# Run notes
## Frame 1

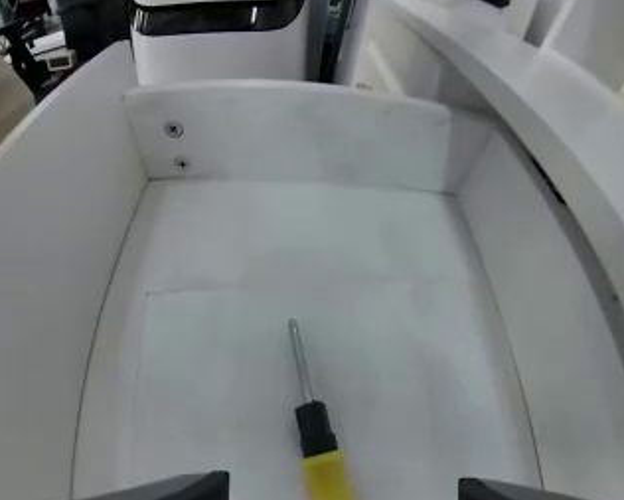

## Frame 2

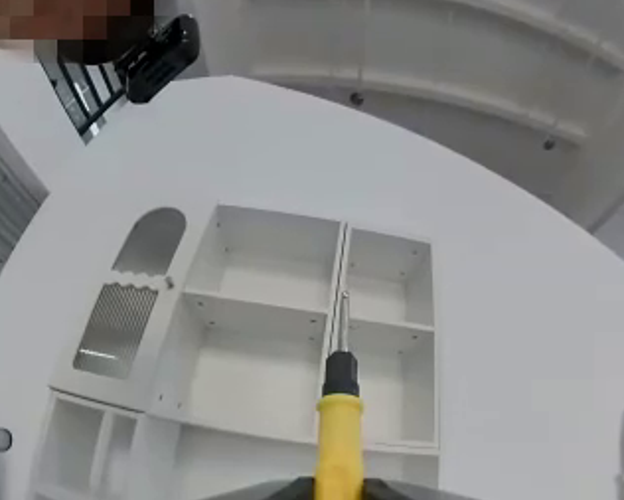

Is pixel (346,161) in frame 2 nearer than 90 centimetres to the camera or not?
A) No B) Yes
A
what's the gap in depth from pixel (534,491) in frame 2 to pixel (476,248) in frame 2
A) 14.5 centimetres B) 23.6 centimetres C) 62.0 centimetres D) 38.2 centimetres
C
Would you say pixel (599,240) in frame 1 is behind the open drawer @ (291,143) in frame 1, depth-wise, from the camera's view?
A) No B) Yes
A
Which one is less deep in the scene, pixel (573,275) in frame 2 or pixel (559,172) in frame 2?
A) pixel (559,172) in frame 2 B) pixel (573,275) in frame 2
B
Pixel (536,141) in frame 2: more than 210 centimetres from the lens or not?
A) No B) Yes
B
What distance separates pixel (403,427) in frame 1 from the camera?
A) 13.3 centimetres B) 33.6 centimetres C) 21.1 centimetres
A
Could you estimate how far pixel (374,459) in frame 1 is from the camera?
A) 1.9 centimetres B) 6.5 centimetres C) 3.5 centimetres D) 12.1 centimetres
D
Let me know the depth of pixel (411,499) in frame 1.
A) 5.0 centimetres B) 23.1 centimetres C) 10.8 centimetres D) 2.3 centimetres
C
